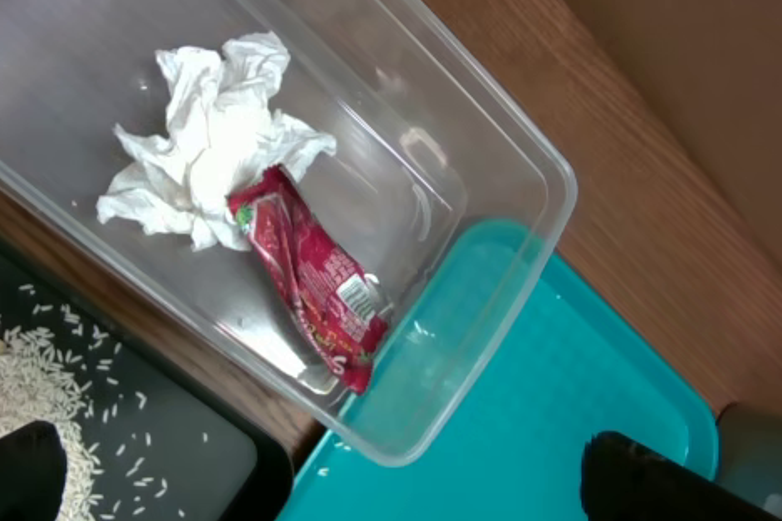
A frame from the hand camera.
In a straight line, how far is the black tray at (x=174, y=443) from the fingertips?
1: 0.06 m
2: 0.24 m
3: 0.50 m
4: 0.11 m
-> 2: 0.24 m
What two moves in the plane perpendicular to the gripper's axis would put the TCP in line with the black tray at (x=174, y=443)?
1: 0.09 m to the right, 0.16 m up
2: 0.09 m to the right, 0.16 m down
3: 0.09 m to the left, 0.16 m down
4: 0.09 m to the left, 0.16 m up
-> 3: 0.09 m to the left, 0.16 m down
